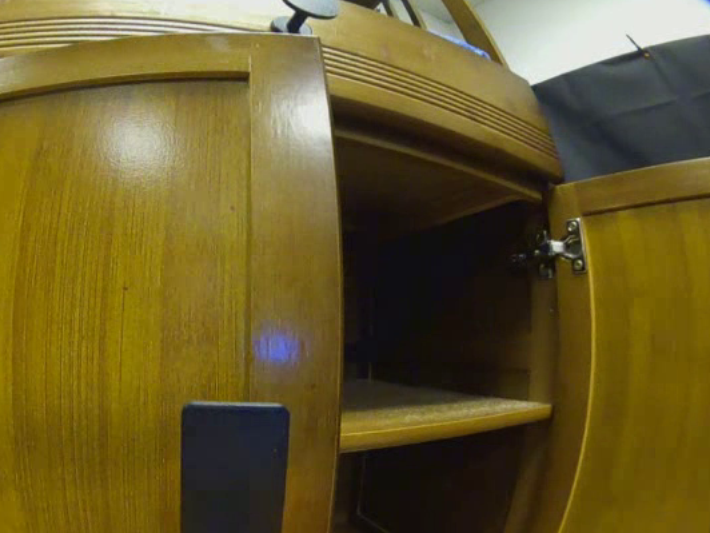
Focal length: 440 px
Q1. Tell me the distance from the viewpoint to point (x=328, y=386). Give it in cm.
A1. about 14.5 cm

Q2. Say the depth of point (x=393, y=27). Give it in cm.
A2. about 31.7 cm

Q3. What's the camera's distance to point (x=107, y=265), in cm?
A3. about 13.8 cm

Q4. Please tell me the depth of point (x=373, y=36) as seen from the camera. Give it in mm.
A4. about 299 mm

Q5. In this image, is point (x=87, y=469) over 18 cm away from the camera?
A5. no

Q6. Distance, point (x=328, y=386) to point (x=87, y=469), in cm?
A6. about 10.0 cm

